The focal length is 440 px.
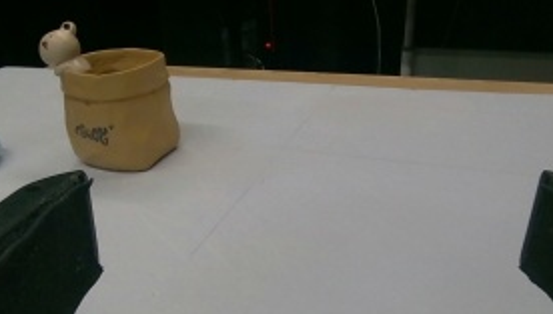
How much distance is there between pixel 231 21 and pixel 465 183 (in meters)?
1.87

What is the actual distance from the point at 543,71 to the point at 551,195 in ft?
5.77

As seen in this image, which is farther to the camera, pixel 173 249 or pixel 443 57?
pixel 443 57

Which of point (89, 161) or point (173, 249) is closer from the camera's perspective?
point (173, 249)

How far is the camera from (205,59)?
168.2 cm

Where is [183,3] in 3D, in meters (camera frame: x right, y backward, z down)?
(-0.325, -1.535, -0.538)

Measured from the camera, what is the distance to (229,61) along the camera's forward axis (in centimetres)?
194.1

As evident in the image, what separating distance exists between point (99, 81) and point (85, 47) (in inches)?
54.70

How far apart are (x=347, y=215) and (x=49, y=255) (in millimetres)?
202

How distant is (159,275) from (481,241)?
16.9 cm

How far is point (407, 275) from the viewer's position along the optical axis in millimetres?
209

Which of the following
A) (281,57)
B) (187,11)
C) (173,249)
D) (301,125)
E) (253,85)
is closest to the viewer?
(173,249)

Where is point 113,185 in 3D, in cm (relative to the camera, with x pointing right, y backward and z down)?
(-11.8, -31.2, 2.0)

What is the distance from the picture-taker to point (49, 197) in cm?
7.5

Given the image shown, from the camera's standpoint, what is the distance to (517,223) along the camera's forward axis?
237mm

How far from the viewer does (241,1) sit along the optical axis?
6.728 ft

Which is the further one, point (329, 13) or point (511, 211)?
point (329, 13)

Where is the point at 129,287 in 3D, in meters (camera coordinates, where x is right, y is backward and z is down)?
(-0.075, -0.217, 0.066)

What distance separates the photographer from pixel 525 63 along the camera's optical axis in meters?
1.57

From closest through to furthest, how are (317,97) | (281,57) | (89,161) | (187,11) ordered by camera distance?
(89,161) → (317,97) → (187,11) → (281,57)

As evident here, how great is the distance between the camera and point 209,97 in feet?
1.54

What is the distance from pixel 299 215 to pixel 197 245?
0.06m

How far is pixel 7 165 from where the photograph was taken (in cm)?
35.6
